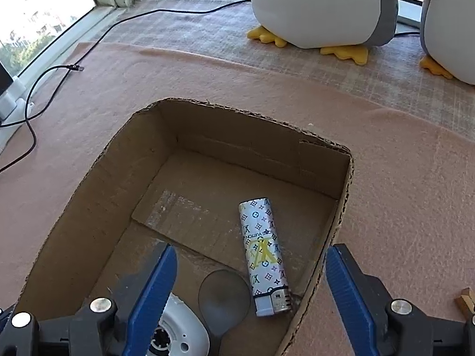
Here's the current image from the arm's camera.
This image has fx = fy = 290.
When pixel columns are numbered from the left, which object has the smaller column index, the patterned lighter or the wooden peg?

the patterned lighter

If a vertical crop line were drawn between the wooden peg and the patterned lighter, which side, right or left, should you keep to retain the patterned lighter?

left

